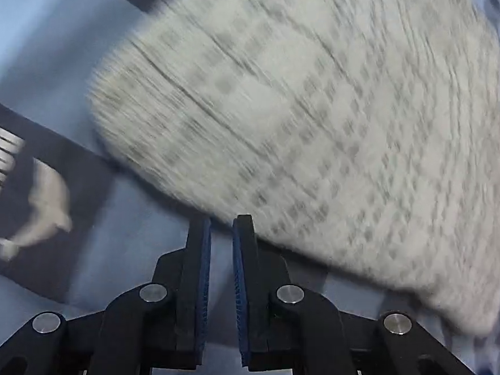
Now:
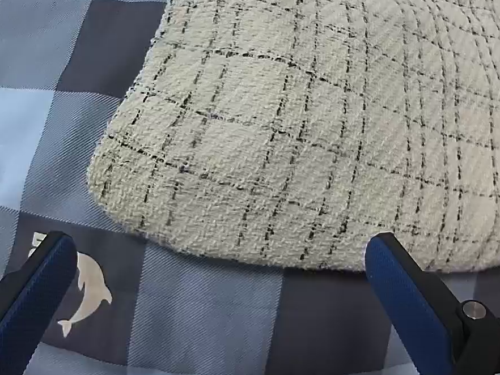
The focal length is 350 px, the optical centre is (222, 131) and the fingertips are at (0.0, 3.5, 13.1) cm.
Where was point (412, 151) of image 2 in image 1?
[387, 167]
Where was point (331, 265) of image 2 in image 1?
[294, 246]
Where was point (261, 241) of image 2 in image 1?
[249, 205]
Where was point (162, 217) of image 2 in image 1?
[166, 153]
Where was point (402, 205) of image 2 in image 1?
[367, 211]
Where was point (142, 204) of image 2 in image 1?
[150, 134]
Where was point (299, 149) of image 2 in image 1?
[313, 131]
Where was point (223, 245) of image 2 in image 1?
[212, 198]
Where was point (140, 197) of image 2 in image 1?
[151, 126]
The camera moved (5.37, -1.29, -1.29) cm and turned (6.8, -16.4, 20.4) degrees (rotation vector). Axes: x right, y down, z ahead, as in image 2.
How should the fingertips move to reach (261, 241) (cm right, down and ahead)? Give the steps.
In image 1: (249, 205)
Lens distortion: small
Without the rotation = (249, 205) rotated by (-6.8, 16.4, -20.4) degrees = (391, 222)
Shift in x = 391 − 261 = 130 px
Pixels from centre = 391 − 222 = 169 px
Depth = (focal length × move right − pixels from centre × move ahead) ÷ shift = (350 × 5.37 − 169 × (-1.29)) ÷ 130 = (1879.5 − (-218.01)) ÷ 130 = 2097.51 ÷ 130 = 16.1 cm
Right of the camera ≈ 1.9 cm
Down from the camera ≈ 5.3 cm
Offset = (right, down, depth) − fingertips = (1.9, 5.3, 16.1) − (0.0, 3.5, 13.1) = (1.9, 1.8, 3.0) cm
Is that point where the fingertips would close? no
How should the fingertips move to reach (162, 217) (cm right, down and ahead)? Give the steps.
In image 1: (166, 153)
Lens distortion: small
Without the rotation = (166, 153) rotated by (-6.8, 16.4, -20.4) degrees = (284, 195)
Shift in x = 284 − 162 = 122 px
Pixels from centre = 284 − 222 = 62 px
Depth = (focal length × move right − pixels from centre × move ahead) ÷ shift = (350 × 5.37 − 62 × (-1.29)) ÷ 122 = (1879.5 − (-79.98)) ÷ 122 = 1959.48 ÷ 122 = 16.1 cm
Right of the camera = (x − centre x) × depth ÷ focal length = (162 − 222) × 16.1 ÷ 350 = -2.8 cm
Down from the camera = (y − centre y) × depth ÷ focal length = (217 − 131) × 16.1 ÷ 350 = 4.0 cm
Offset = (right, down, depth) − fingertips = (-2.8, 4.0, 16.1) − (0.0, 3.5, 13.1) = (-2.8, 0.5, 3.0) cm
Is that point where the fingertips would close? no
